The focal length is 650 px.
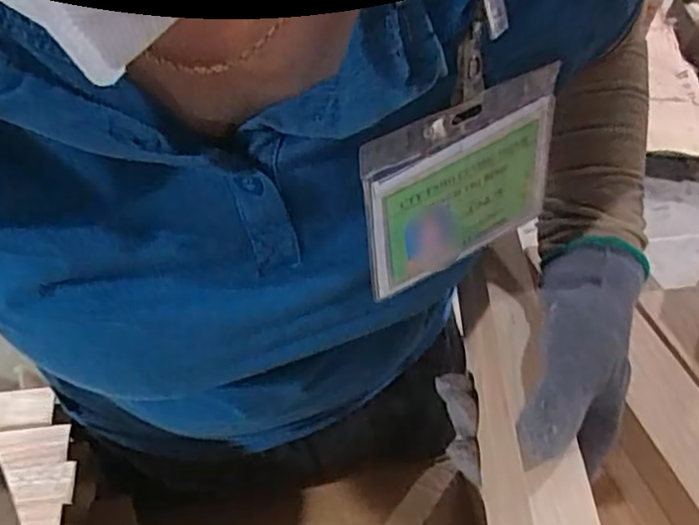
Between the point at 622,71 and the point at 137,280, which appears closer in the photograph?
the point at 137,280

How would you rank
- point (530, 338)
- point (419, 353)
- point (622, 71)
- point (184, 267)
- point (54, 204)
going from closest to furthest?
1. point (54, 204)
2. point (184, 267)
3. point (530, 338)
4. point (622, 71)
5. point (419, 353)

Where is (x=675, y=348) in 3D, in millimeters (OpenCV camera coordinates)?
(204, 54, 406)

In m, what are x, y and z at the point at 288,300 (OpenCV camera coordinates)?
(-0.027, 0.017, 0.285)

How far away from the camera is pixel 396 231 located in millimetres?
273

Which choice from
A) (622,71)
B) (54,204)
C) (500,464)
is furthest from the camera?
(622,71)

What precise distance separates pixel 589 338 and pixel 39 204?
0.251m

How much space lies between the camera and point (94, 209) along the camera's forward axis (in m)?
0.240

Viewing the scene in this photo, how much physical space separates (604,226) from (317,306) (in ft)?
0.605

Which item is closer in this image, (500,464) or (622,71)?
(500,464)

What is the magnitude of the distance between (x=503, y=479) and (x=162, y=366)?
0.164 metres

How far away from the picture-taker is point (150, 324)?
0.264 metres

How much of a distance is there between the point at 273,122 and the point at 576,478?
0.646 feet

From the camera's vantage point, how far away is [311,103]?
0.810 ft

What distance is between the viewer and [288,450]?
43.6 centimetres

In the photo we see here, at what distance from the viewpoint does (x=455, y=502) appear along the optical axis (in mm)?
563

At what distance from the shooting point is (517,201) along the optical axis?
0.311 metres

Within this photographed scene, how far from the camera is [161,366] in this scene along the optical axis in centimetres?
27.7

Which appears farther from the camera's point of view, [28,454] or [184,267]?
[28,454]

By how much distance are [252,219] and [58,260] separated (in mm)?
75

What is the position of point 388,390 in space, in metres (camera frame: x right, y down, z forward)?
(0.027, 0.091, 0.456)

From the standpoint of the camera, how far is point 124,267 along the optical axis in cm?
25.0

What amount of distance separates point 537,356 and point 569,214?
102 mm
